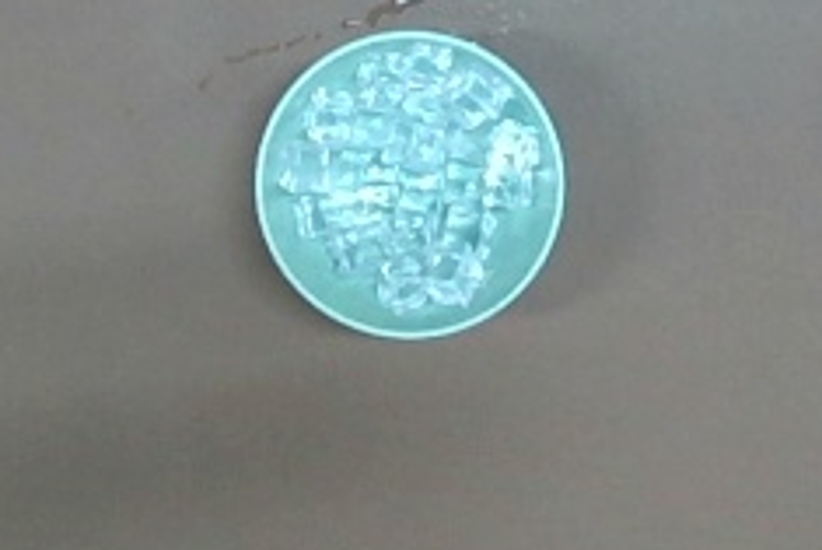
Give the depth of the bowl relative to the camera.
601 mm

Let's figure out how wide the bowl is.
137 mm

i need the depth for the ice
615 mm

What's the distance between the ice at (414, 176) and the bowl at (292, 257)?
65 mm

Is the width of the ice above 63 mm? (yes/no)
yes

